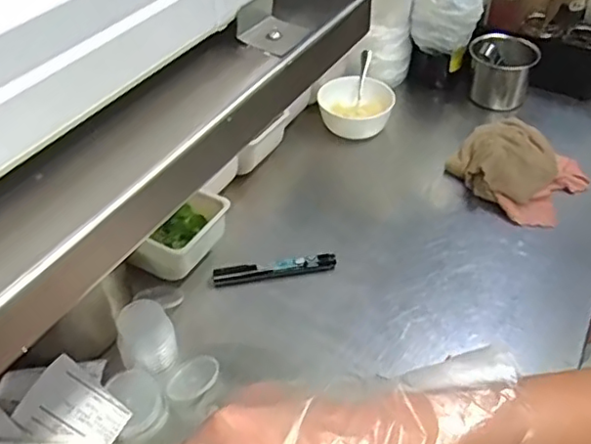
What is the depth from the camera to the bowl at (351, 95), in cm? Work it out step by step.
Edge pixels: (328, 130), (385, 82)
Real size parallel to the image plane ≈ 10.6 cm
Size in the image = √((385 − 328)² + (130 − 82)²) = 75 px
Focal length ≈ 610 px
Distance from the camera = focal length × real size / size in the image = 610 × 10.6 / 75 = 86.2 cm
